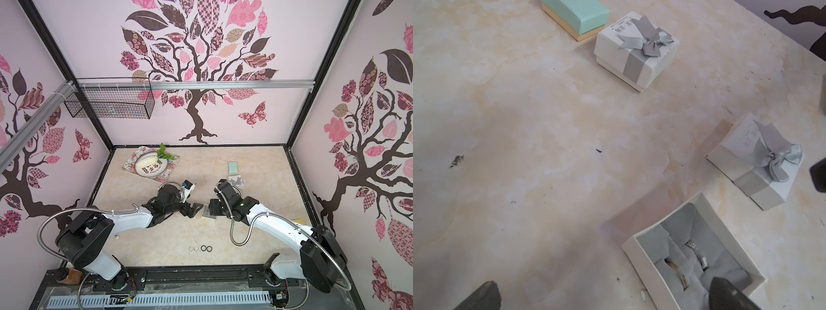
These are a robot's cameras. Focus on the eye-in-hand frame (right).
the white bow box at pixel <758, 164> separation from fingertips: 19.9 cm
forward end effector travel left to the open white box at pixel <659, 284>: 4.0 cm
the mint box at pixel <574, 8> forward offset from the gripper tips along the gripper's axis: 26.1 cm
